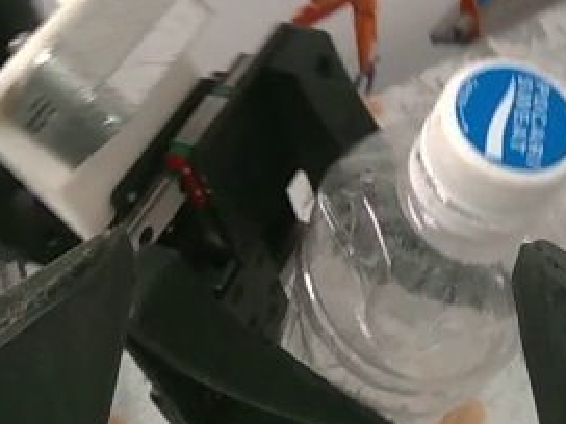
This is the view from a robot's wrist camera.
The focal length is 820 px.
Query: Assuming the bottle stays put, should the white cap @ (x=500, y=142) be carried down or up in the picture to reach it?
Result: down
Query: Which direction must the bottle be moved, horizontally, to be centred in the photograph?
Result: left
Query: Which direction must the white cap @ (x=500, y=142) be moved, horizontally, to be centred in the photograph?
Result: left
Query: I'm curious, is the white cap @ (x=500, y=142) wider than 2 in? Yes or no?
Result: no
